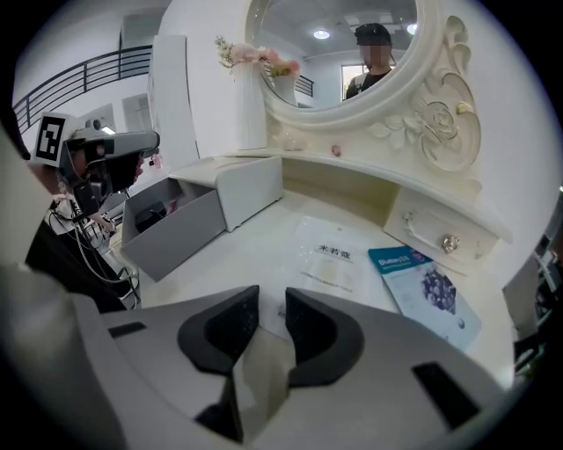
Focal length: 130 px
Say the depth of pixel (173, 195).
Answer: Its depth is about 279 mm.
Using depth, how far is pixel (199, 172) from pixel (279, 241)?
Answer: My estimate is 198 mm.
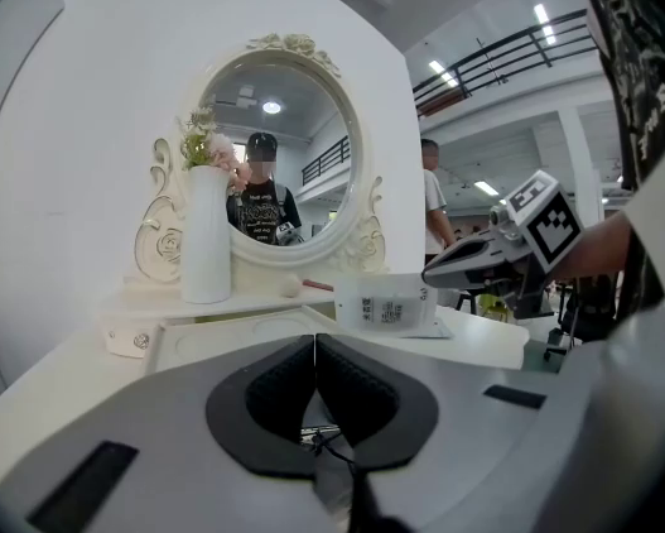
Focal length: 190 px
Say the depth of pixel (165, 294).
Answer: Its depth is about 288 mm.
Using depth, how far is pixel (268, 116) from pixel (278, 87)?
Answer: My estimate is 110 mm.
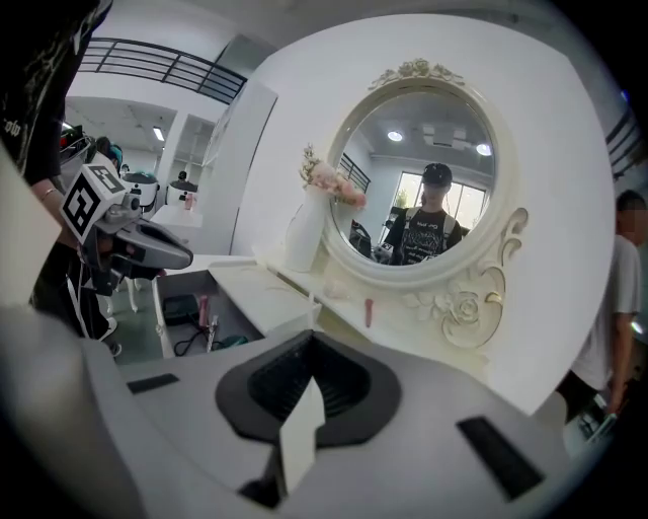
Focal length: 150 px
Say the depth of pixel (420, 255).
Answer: Its depth is about 307 mm.
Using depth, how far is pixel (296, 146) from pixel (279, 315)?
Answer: My estimate is 699 mm.
